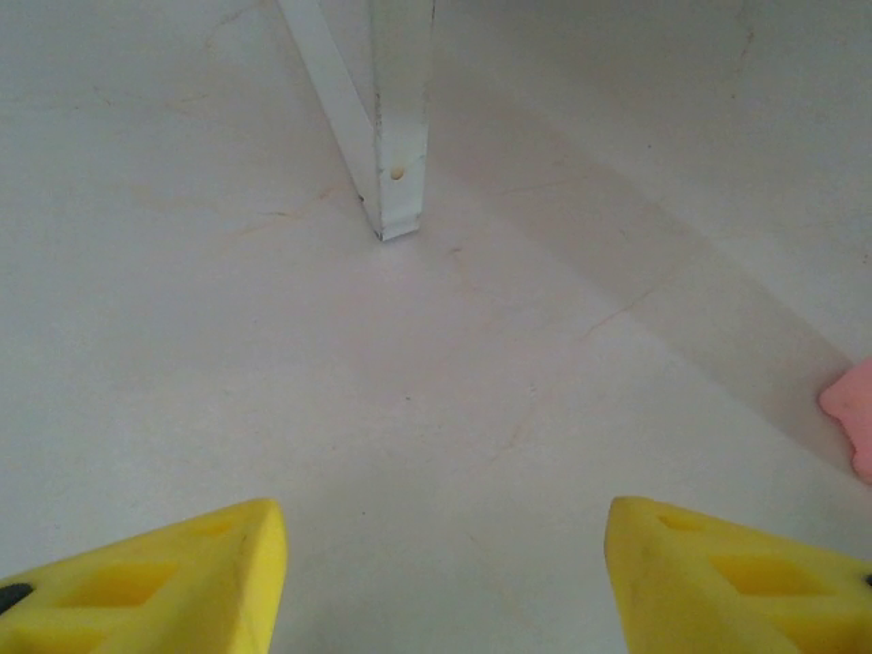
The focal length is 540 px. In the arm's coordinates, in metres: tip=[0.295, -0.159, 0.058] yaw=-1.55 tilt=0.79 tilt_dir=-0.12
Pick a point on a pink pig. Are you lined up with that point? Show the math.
Pink pig: pixel (846, 401)
Going straight down, the gripper lands at: (422, 522)
Error right in the image ≈ 0.117 m
Error up in the image ≈ 0.030 m
Image right, in the arm's axes = (cos(yaw), sin(yaw)) = (cos(-1.55), sin(-1.55)) = (0.021, -1.000)
Image up, in the arm's axes = (-sin(yaw), cos(yaw)) = (1.000, 0.021)
Move = error right · image right + error up · image up = 0.117 · (0.021, -1.000) + 0.030 · (1.000, 0.021) = (0.032, -0.116) m
New position = tip + move = (0.295, -0.159) + (0.032, -0.116) = (0.327, -0.275) m
Distance to move = √(0.032² + (-0.116)²) = 0.120 m
Lined up (within 0.02 m)? 0.120 ≥ 0.02, so no
